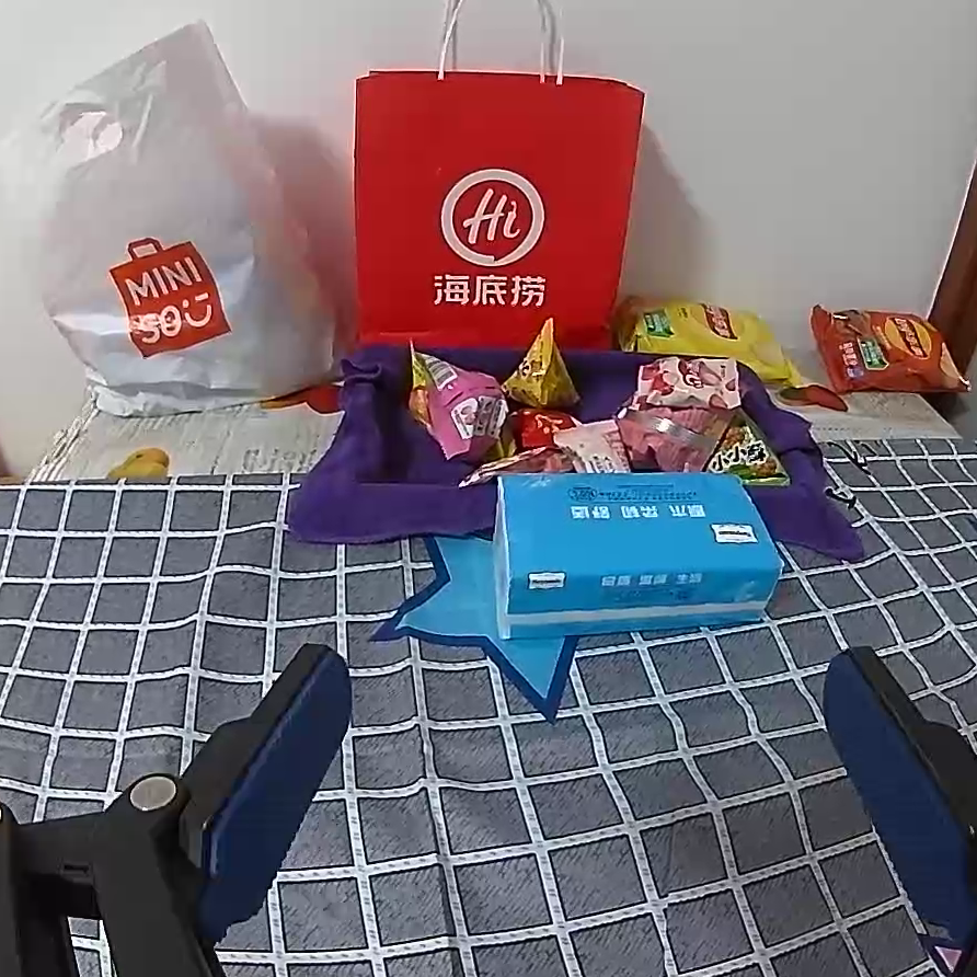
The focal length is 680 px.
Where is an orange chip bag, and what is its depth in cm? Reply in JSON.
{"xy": [882, 351], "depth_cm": 70.2}
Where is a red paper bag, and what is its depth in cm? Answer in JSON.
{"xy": [492, 183], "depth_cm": 50.5}
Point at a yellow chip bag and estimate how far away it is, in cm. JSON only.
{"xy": [651, 325], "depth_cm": 64.1}
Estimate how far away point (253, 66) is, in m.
0.47
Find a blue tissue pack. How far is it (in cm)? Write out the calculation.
Location: (589, 549)
Edges: (494, 556), (774, 544)
Span in pixels = sqrt((774 - 494)^2 + (556 - 544)^2) = 280 px
Physical span: about 15.9 cm
Depth = focal length * physical span / span in pixels = 680 * 15.9 / 280 = 38.6 cm
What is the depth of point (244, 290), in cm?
46.7
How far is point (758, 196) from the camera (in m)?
0.66
